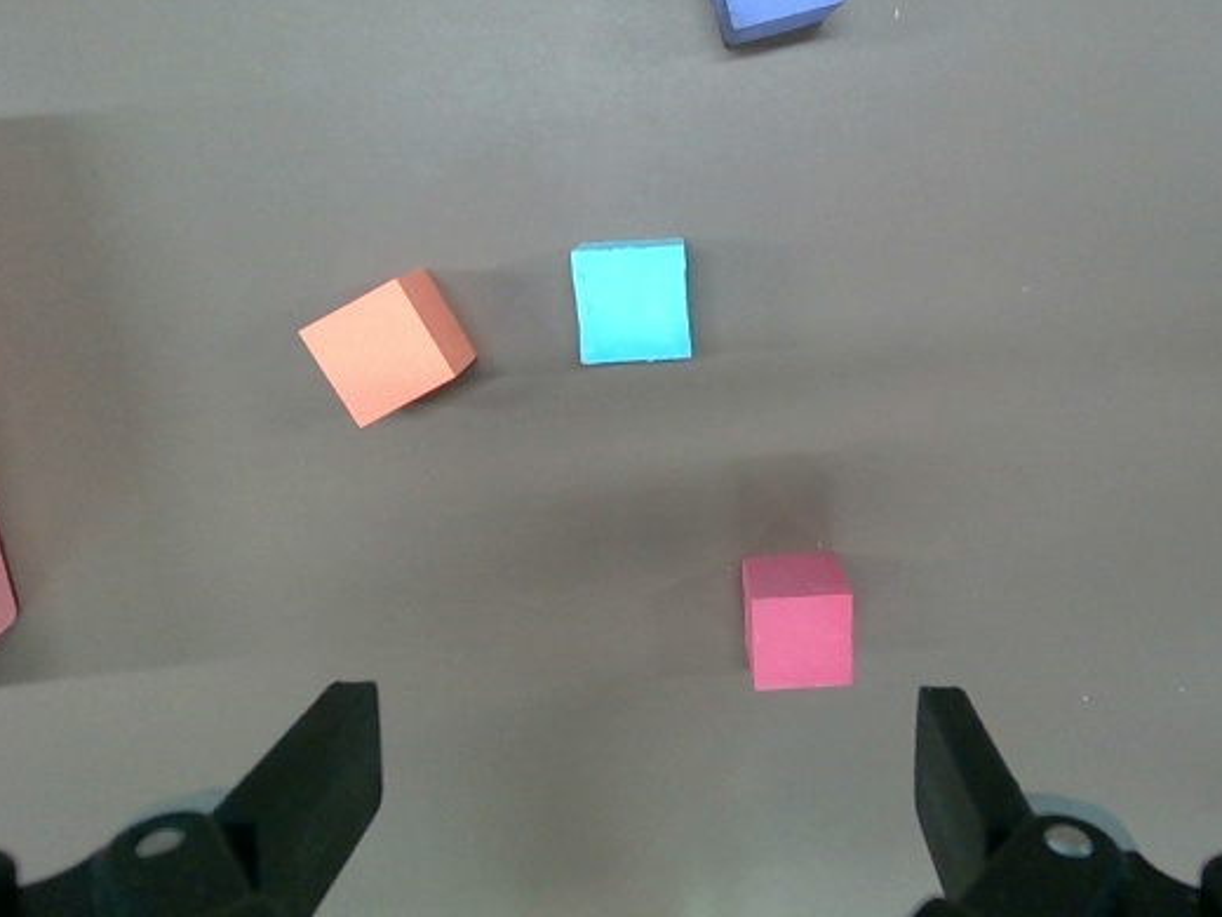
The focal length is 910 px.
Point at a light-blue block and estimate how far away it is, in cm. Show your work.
Location: (626, 283)
Opposite edges: (627, 242), (635, 360)
Apparent size = √((635 - 627)² + (360 - 242)²) = 118 px
Real size ≈ 6.2 cm
Distance from the camera = focal length · real size / apparent size = 910 · 6.2 / 118 = 47.8 cm
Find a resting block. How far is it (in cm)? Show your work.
Location: (391, 346)
Opposite edges: (331, 380), (452, 313)
Apparent size = √((452 - 331)² + (380 - 313)²) = 138 px
Real size ≈ 7.5 cm
Distance from the camera = focal length · real size / apparent size = 910 · 7.5 / 138 = 49.5 cm
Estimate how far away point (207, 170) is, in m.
0.506
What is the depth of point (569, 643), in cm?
58.0
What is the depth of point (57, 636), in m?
0.557
